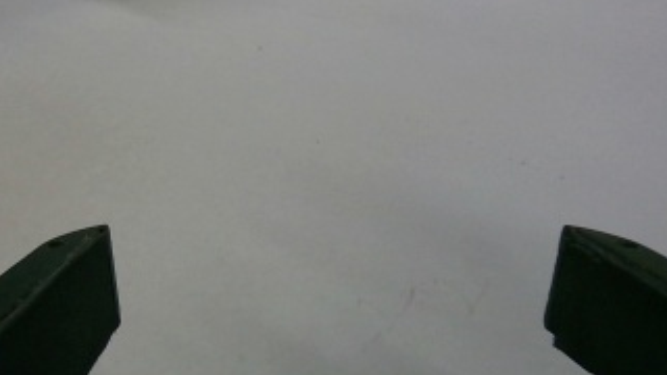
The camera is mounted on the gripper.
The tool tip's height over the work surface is 4 cm.
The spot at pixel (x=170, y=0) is 0 cm above the work surface.
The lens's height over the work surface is 13 cm.
